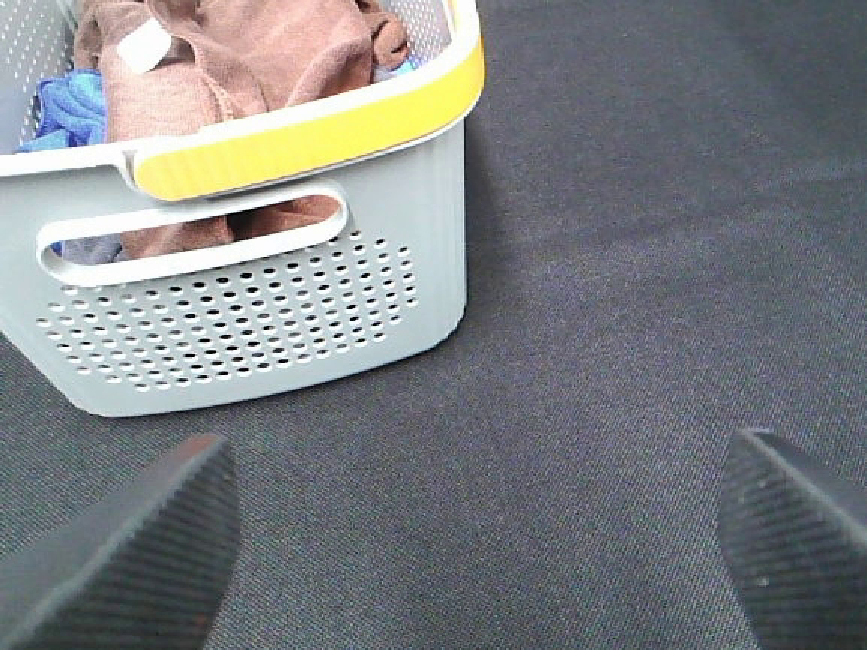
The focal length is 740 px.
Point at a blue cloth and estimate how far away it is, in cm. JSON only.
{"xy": [68, 107], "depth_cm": 47.0}
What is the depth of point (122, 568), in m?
0.08
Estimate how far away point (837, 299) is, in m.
0.45
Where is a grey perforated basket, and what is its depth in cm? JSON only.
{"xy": [254, 326], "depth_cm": 36.7}
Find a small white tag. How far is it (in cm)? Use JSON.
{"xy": [140, 50], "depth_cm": 47.4}
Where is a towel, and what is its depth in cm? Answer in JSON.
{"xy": [160, 107], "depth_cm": 44.7}
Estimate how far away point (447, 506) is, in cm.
37.8
